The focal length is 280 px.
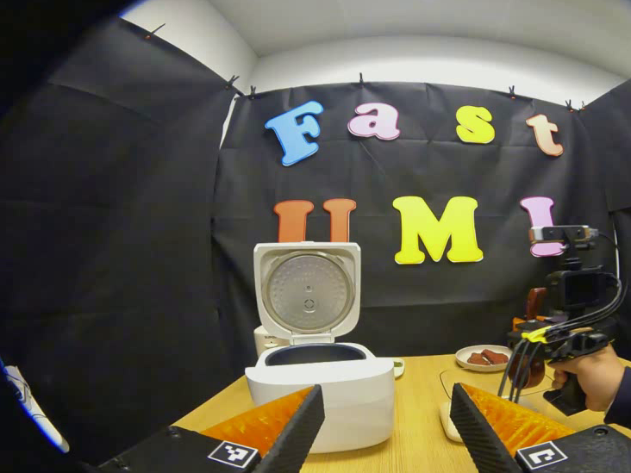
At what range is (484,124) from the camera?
0.941m

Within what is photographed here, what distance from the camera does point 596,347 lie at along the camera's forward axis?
167mm

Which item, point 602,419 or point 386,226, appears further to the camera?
point 386,226

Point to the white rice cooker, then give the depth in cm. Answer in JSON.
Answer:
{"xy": [353, 405], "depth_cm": 29.6}

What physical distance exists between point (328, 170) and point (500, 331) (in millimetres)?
959

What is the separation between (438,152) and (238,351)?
120.4cm

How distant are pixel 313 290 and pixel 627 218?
4.185ft

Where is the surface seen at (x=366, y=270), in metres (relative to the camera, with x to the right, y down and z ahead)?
(0.181, 0.139, 0.956)

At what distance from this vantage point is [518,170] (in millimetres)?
857

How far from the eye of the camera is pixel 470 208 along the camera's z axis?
90.5 centimetres

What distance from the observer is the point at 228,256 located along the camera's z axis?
106.9cm

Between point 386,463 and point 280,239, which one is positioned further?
point 280,239

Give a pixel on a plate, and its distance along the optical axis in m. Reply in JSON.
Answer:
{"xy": [478, 367], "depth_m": 0.544}

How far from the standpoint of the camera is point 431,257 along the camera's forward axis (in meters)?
0.910

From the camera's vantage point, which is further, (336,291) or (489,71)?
(489,71)

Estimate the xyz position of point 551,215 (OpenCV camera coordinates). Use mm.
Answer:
(890, -127, 776)

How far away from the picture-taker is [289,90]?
1.194 meters

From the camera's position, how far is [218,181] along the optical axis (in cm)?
113.8

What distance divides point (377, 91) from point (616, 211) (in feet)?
4.066
